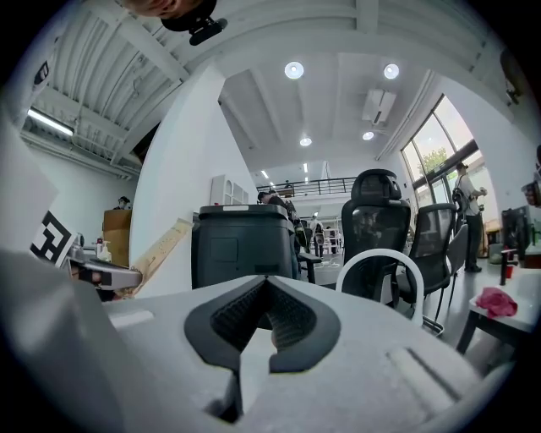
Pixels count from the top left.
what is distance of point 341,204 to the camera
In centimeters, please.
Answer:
approx. 563.8 centimeters
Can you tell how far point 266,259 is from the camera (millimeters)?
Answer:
approx. 625 millimeters
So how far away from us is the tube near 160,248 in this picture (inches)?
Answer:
approx. 8.1 inches
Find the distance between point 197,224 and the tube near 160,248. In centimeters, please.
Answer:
approx. 56.1 centimeters
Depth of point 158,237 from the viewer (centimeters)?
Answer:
approx. 42.9 centimeters
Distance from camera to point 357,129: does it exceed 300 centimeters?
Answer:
yep
